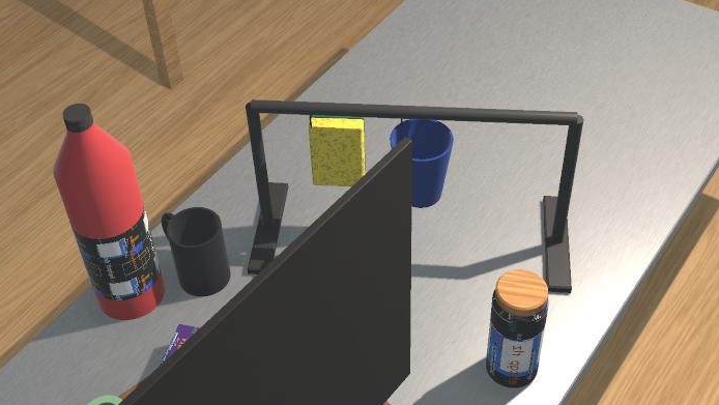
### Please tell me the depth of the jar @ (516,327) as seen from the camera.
Maybe 1.11 m.

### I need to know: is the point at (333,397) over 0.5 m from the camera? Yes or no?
yes

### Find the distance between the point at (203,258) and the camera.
Approximately 1.25 m.

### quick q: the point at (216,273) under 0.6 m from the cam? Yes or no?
no

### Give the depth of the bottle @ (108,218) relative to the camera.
The depth is 1.15 m.

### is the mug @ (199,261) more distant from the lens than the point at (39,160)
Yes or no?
no

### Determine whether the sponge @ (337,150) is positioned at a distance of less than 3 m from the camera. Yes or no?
yes

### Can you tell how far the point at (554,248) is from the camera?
The depth is 1.32 m.

